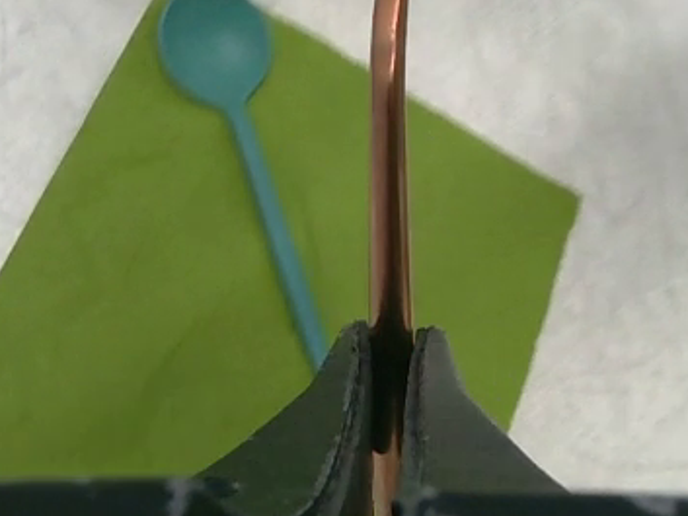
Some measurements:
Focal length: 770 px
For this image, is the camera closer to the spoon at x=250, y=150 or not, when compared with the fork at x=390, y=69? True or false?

False.

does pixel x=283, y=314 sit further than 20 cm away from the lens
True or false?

True.

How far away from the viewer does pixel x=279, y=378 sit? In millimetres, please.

293 mm.

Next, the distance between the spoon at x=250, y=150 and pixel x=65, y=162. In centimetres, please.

6.4 cm.

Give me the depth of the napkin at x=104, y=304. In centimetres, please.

27.7 cm.

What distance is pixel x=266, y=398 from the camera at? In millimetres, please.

291 mm.

